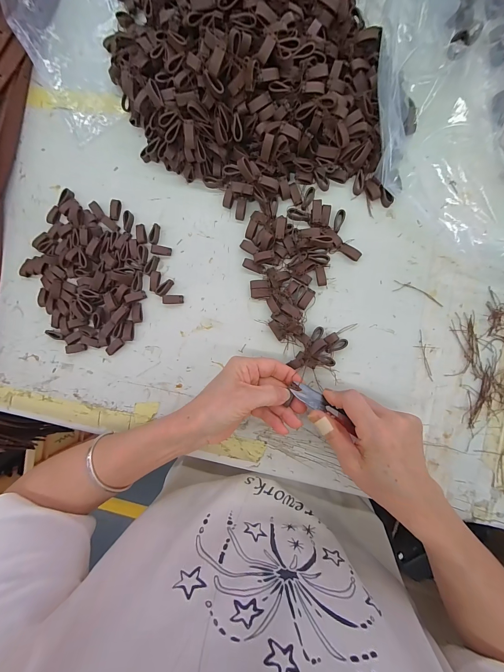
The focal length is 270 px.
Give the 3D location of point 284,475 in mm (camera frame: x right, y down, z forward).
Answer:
(36, 152, 291)

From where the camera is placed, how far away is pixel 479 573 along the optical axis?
22.1 centimetres

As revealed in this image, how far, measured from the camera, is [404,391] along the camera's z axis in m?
0.282

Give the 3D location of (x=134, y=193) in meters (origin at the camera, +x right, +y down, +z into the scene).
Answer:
(-0.142, -0.173, 0.326)

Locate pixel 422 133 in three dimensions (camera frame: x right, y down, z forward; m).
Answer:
(0.177, -0.211, 0.279)

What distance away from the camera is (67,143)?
0.337 meters

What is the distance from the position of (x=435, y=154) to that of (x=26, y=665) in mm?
507

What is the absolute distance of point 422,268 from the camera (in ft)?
0.930

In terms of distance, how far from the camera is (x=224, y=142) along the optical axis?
0.937 ft

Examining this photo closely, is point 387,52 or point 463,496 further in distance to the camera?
point 463,496

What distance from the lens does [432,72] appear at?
0.253 m

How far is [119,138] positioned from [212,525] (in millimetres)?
443

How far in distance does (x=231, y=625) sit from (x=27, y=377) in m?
0.334

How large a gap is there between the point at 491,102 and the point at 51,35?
1.671ft

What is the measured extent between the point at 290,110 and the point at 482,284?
261 mm

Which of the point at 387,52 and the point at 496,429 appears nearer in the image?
the point at 387,52

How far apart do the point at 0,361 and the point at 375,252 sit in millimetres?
467

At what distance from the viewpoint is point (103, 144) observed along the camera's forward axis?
0.333m

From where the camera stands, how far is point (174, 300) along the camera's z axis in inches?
12.26

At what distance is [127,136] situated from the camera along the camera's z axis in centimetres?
32.6

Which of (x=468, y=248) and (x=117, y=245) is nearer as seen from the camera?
(x=468, y=248)
